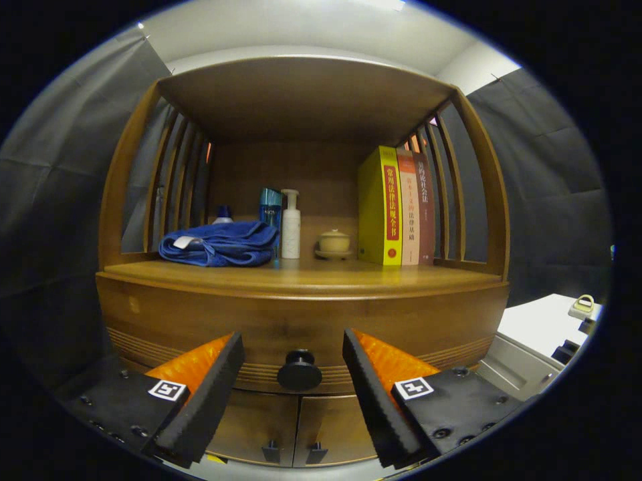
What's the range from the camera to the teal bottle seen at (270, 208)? 50.0 cm.
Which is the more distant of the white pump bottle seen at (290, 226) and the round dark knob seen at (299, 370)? The white pump bottle.
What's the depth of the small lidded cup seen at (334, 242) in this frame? 50.4 cm.
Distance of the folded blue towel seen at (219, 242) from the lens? 30.7 cm.
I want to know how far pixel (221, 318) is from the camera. 18.4 cm.
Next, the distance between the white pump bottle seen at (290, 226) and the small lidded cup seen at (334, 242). 11.7 cm.
